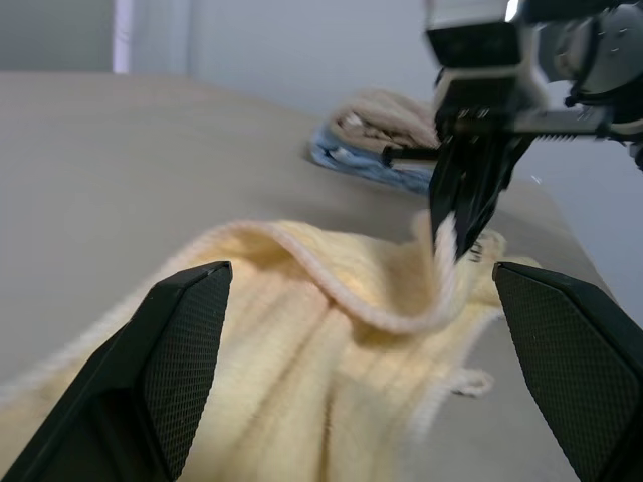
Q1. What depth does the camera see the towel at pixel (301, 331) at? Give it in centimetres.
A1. 17.8

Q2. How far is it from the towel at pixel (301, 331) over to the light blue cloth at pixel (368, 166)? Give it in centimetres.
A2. 33.1

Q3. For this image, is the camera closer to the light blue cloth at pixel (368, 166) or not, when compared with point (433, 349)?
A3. no

